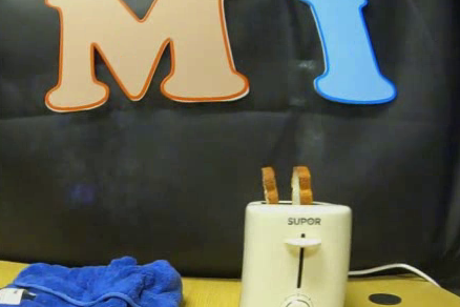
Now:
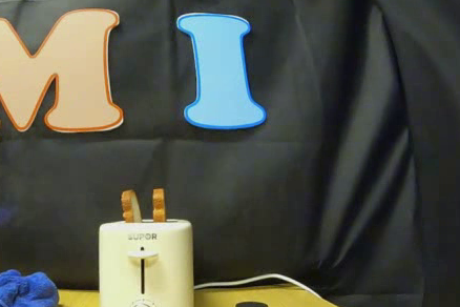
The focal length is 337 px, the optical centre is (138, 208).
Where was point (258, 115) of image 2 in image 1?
[389, 90]
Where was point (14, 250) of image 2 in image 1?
[127, 234]
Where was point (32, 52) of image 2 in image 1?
[139, 15]
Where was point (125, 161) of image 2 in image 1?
[252, 135]
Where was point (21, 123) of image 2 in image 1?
[134, 92]
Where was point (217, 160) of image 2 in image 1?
[350, 137]
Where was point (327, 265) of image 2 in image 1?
[450, 254]
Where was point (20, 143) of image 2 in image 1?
[132, 114]
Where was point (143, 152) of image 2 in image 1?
[271, 126]
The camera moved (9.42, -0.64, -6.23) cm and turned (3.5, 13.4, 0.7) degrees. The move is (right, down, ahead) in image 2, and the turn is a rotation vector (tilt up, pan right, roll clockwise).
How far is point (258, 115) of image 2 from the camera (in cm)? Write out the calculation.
Same point in image 1: (389, 90)
Lens distortion: too large to triangulate
Depth ≈ 64.6 cm
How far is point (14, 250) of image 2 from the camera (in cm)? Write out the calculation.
Same point in image 1: (127, 234)
Lens distortion: too large to triangulate
Depth ≈ 70.3 cm
